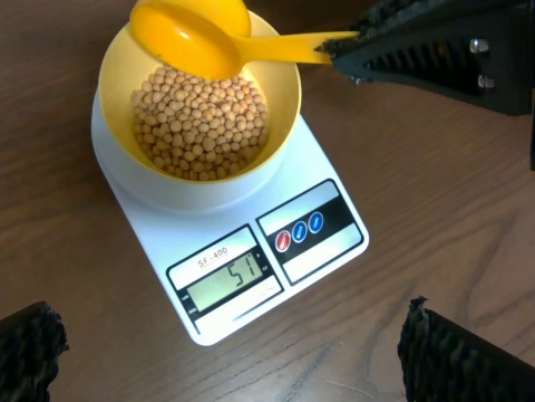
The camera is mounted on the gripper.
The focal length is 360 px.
Prompt: Along the approach direction, how far is the bowl at x=287, y=106 past the fingertips? Reply in plain English.
Response: Something like 16.2 cm.

Prompt: How far apart are the fingertips and the display at x=226, y=278? Reply in plain English.
Response: It's 16.0 cm.

Prompt: From the wrist camera, does the bowl at x=287, y=106 show up left or right of the gripper? Reply in plain English.
Response: Right, no doubt.

Prompt: distance from fingertips to the scale at x=143, y=228? Reply in plain English.
Response: About 16.7 cm straight-line.

